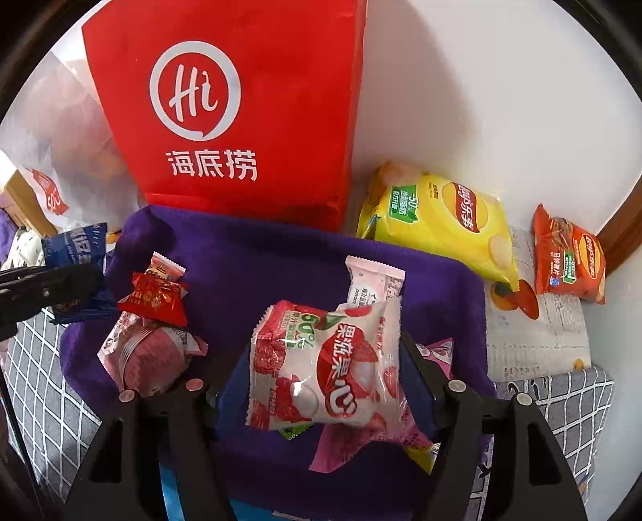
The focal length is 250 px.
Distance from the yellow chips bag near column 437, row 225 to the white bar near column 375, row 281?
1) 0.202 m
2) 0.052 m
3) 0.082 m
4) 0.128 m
3)

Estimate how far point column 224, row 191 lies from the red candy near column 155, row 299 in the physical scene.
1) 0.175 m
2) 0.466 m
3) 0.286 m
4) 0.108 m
4)

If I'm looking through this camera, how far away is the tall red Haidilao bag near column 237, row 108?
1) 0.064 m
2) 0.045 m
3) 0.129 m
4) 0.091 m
3)

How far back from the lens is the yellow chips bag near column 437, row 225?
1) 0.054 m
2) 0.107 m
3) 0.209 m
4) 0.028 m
3)

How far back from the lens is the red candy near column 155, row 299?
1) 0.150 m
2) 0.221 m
1)

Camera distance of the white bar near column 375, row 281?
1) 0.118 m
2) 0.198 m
2)

